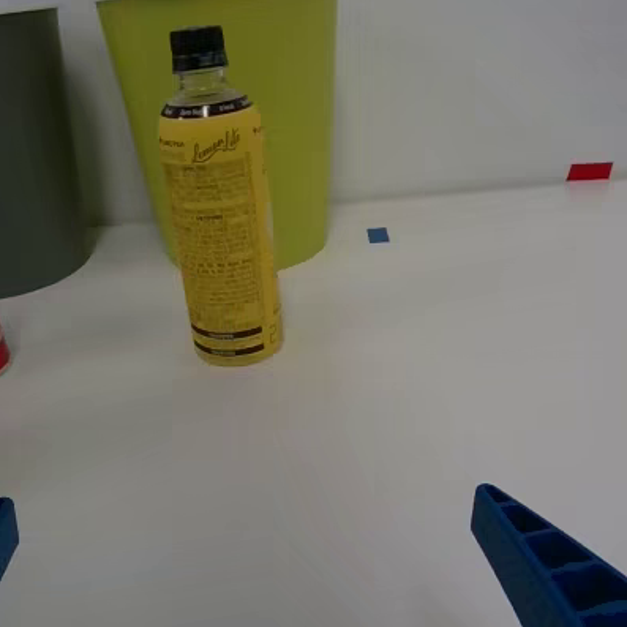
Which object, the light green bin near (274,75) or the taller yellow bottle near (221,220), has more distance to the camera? The light green bin is the farther one.
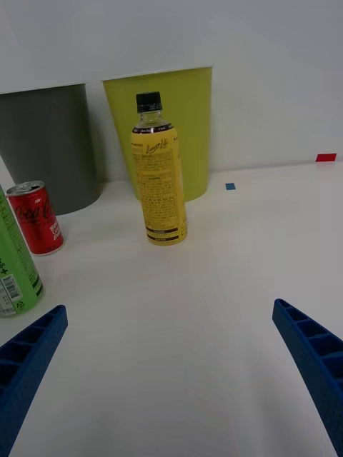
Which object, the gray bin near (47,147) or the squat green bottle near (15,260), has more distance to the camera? The gray bin is the farther one.
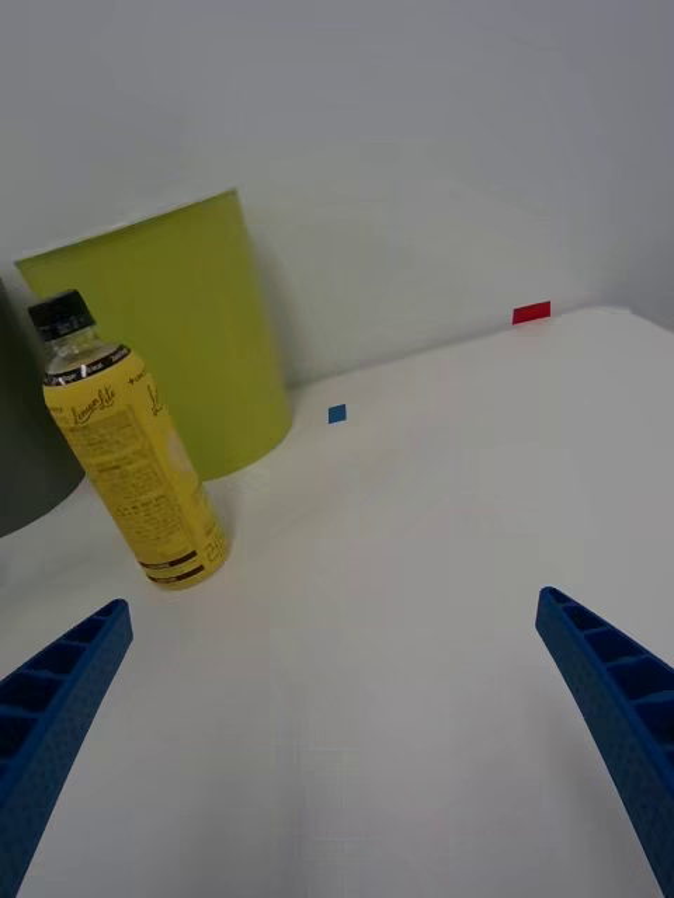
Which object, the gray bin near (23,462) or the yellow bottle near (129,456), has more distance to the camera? The gray bin is the farther one.
